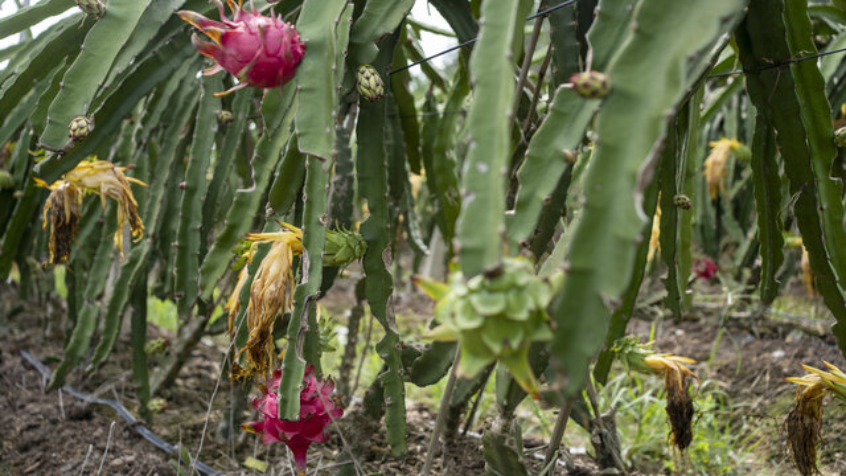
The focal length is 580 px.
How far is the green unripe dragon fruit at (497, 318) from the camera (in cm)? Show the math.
Edge pixels: (413, 281), (563, 281)
Physical size ≈ 12.9 cm
Size in the image = 563 − 413 = 150 px
Distance from the camera = focal length × physical size ÷ size in the image = 580 × 12.9 ÷ 150 = 49.9 cm
